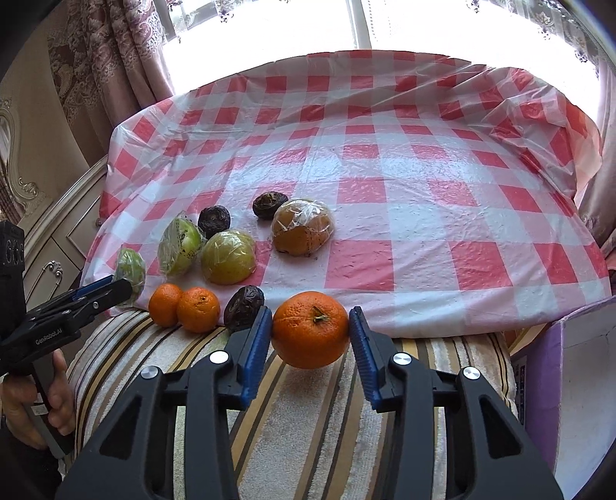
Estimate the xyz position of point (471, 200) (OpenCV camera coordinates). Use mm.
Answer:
(190, -64, 227)

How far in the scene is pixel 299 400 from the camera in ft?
0.38

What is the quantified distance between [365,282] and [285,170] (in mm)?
227

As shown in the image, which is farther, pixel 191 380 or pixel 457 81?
pixel 457 81

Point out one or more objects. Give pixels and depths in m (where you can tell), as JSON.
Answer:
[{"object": "wrapped brown fruit", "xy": [302, 226], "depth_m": 0.205}, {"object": "towel", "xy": [327, 415], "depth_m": 0.107}, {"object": "dark wrinkled fruit", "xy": [243, 307], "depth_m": 0.161}, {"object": "red checked cloth", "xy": [385, 173], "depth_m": 0.288}, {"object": "purple box", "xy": [569, 369]}]

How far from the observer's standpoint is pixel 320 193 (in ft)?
0.92

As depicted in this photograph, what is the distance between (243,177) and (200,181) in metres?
0.10

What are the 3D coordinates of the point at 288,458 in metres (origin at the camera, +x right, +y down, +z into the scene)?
(-0.011, 0.102, 0.087)

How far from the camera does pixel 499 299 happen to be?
147 millimetres

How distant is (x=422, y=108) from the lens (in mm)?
436

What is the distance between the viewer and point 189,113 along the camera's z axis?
0.52 meters

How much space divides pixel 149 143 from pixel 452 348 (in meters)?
0.67

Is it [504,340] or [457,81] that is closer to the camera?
[504,340]

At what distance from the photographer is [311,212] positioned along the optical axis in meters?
0.21

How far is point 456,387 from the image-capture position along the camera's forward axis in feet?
0.20

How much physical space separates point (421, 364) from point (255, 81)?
0.70 metres

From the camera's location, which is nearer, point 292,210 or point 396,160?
point 292,210

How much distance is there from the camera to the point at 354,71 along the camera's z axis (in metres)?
0.47
